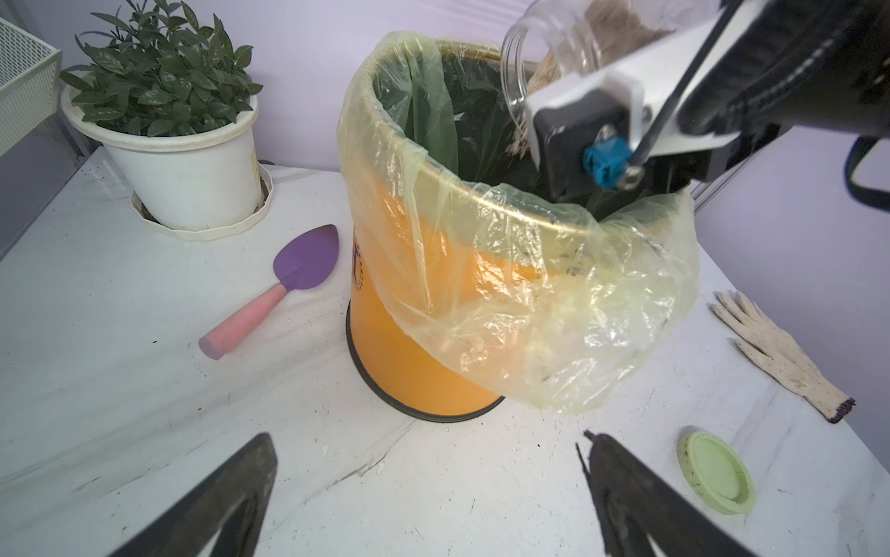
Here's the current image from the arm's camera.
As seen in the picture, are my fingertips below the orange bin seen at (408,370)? yes
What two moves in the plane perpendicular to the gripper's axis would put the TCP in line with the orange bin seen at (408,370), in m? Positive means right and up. (-0.026, -0.109)
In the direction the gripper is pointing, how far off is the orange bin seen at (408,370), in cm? 15.0
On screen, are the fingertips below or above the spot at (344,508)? above
